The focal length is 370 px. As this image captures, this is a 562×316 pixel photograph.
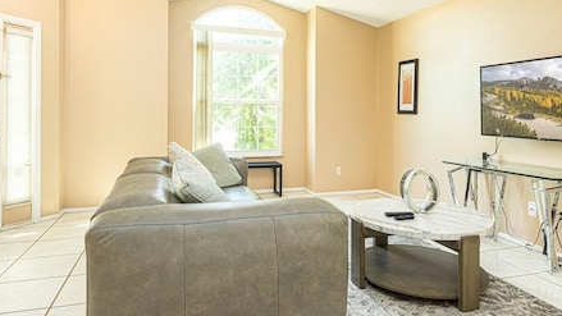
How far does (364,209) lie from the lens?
2644 millimetres

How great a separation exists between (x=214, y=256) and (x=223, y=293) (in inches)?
6.0

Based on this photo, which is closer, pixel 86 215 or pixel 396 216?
pixel 396 216

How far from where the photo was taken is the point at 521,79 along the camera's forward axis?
10.6ft

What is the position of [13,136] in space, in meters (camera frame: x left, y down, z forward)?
(2.72, -0.22, 3.76)

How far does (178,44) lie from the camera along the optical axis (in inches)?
198

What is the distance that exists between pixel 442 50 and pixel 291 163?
8.55ft

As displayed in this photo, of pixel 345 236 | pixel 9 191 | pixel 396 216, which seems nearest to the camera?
pixel 345 236

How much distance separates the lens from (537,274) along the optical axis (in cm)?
278

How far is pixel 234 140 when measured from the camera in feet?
17.9

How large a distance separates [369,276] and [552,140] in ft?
6.31

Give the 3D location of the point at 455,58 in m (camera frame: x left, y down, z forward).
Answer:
(-1.96, -1.13, 4.18)

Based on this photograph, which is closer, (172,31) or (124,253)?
(124,253)

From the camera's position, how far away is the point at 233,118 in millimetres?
5450

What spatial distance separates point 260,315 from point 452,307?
133 cm

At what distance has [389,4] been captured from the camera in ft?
15.3

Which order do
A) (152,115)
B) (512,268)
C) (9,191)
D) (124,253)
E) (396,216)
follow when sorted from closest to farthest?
(124,253), (396,216), (512,268), (9,191), (152,115)

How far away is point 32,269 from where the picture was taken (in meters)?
2.78

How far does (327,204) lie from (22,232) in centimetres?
341

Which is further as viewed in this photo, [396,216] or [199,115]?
[199,115]

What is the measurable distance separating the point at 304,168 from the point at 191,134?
70.8 inches

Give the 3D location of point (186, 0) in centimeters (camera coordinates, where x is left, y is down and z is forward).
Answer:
(131, -217, 506)

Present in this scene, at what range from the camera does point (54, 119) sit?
405 cm
